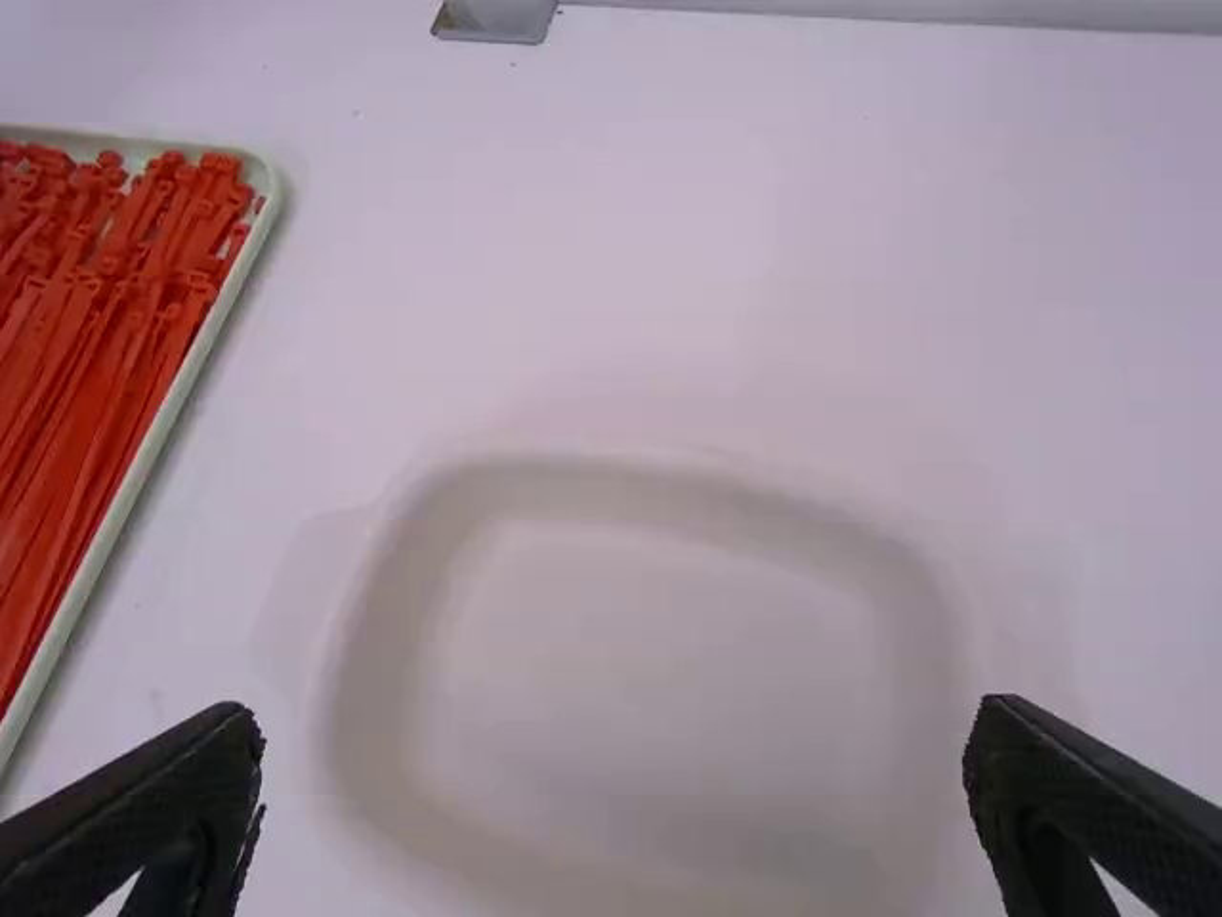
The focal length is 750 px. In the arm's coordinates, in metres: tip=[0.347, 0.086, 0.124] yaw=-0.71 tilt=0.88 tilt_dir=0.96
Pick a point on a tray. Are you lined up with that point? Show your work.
Tray: pixel (83, 144)
Spot straight below the gripper: (680, 779)
Error right in the picture ≈ -0.295 m
Error up in the picture ≈ 0.304 m
Picture right, in the arm's axes = (cos(yaw), sin(yaw)) = (cos(-0.71), sin(-0.71)) = (0.758, -0.652)
Picture up, in the arm's axes = (-sin(yaw), cos(yaw)) = (0.652, 0.758)
Move = error right × picture right + error up × picture up = -0.295 × (0.758, -0.652) + 0.304 × (0.652, 0.758) = (-0.025, 0.423) m
Target = tip + move = (0.347, 0.086) + (-0.025, 0.423) = (0.322, 0.509) m
Distance to move = √((-0.025)² + 0.423²) = 0.424 m
Lined up (within 0.02 m)? 0.424 ≥ 0.02, so no
